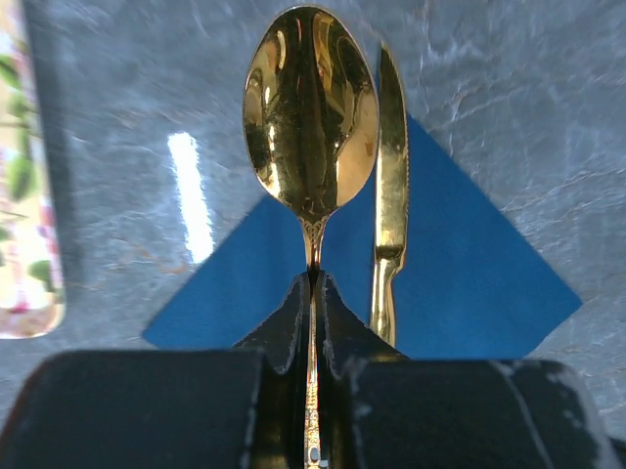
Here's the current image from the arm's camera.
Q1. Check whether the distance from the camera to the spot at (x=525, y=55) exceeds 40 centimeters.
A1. no

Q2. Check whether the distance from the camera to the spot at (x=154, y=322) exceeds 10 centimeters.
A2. yes

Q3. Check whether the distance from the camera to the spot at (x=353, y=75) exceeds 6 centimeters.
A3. yes

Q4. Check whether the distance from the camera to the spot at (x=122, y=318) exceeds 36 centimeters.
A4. no

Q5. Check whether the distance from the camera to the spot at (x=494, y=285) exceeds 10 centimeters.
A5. yes

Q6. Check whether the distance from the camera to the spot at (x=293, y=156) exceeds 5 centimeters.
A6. yes

